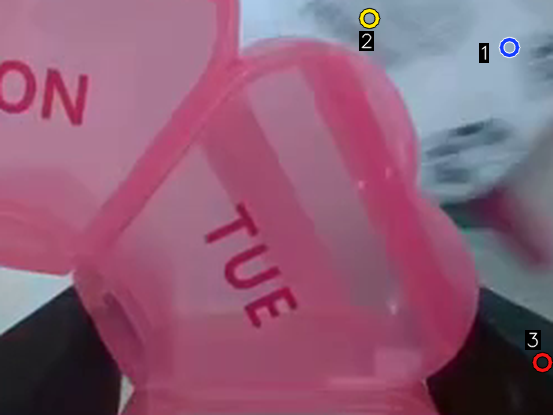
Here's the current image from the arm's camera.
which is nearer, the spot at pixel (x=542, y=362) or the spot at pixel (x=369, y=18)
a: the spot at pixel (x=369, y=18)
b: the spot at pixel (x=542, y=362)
b
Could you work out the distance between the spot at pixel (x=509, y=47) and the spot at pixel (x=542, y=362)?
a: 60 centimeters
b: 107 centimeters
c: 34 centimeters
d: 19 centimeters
d
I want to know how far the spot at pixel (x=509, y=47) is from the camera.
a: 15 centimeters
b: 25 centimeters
b
